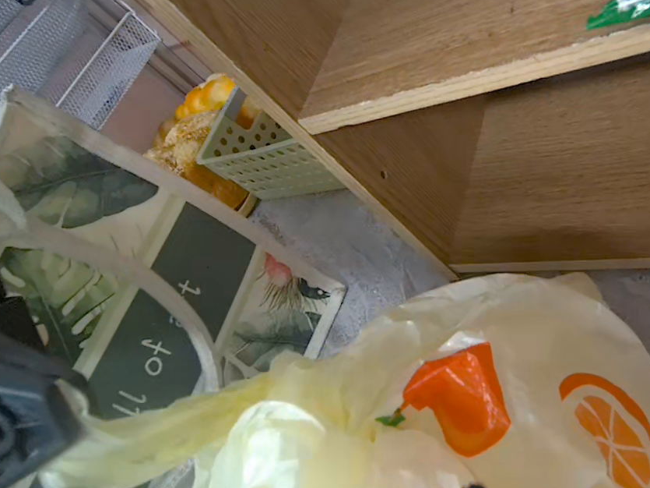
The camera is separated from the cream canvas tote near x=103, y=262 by 36 cm.
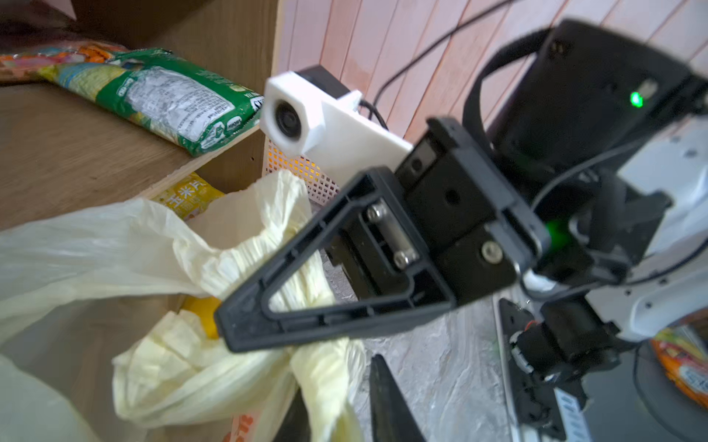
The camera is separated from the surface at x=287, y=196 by 10 cm.
